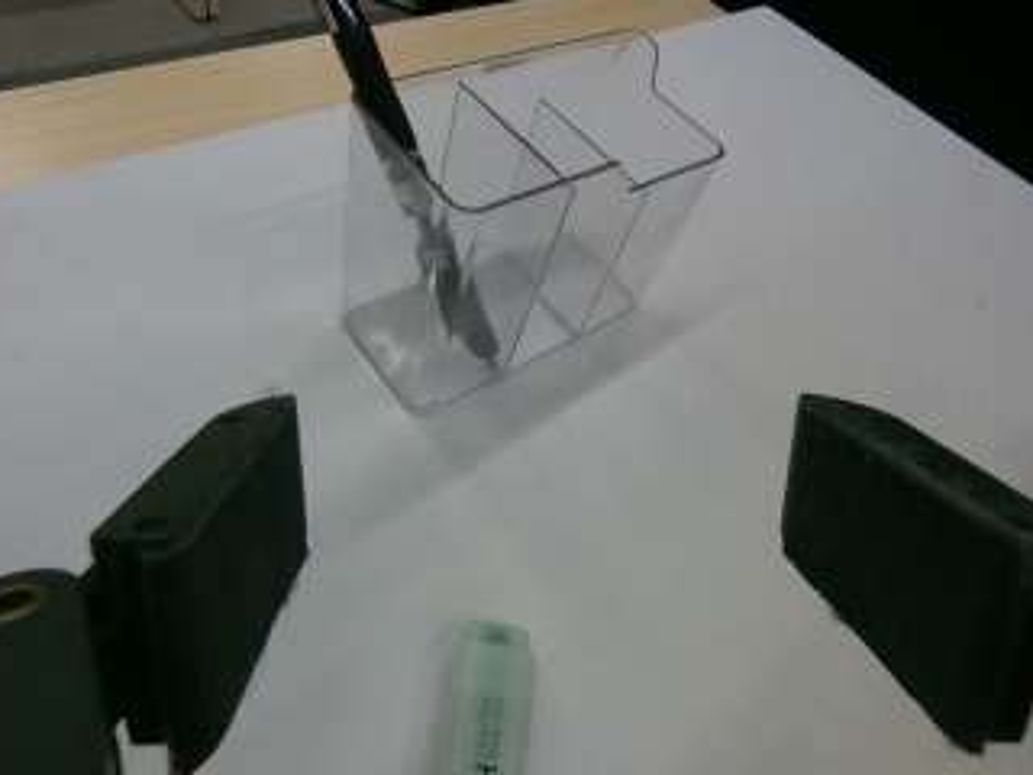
Prompt: Say how far the highlighter near x=489, y=689 is from the organizer near x=511, y=230. (in meters)
Response: approx 0.132 m

Prompt: Do you know how wide the organizer is in meters?
Response: 0.143 m, roughly.

